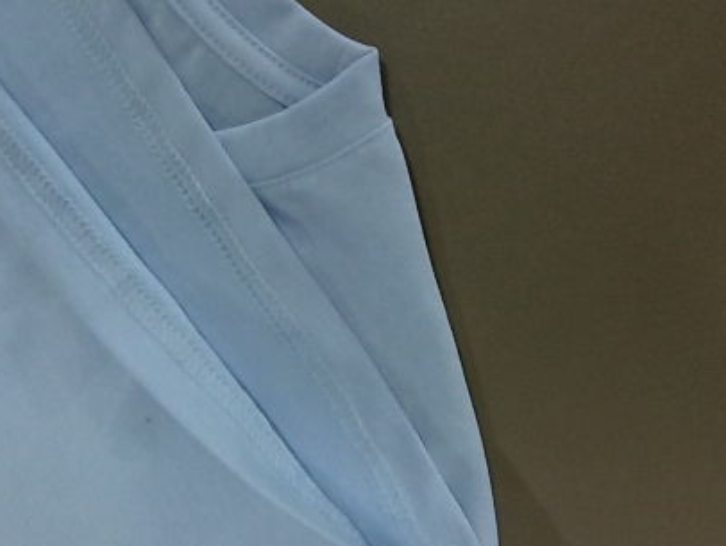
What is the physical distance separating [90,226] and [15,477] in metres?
0.089

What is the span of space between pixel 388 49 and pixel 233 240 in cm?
7.0

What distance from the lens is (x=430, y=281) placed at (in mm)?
226

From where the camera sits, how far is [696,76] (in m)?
0.204

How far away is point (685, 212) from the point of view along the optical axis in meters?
0.210

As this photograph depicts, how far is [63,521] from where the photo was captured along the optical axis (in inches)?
10.56

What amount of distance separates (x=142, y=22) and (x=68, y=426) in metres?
0.128

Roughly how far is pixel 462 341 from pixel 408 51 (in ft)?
0.262

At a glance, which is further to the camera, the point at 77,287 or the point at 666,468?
the point at 77,287

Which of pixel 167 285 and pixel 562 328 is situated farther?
pixel 167 285

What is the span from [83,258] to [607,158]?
15.5cm

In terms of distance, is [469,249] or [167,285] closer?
[469,249]

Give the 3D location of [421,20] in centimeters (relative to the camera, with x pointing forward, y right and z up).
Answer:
(21.6, 1.5, 6.7)

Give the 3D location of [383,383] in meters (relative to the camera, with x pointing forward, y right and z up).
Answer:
(0.234, 0.006, -0.031)

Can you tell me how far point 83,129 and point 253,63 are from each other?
58 mm

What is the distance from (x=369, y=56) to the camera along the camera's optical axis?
0.219 m

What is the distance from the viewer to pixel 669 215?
8.32 inches

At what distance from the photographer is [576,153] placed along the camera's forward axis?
0.214 m

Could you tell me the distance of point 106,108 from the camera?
0.240 m

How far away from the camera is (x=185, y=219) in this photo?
0.786 feet

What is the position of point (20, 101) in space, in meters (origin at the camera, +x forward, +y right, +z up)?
(0.247, -0.105, 0.053)
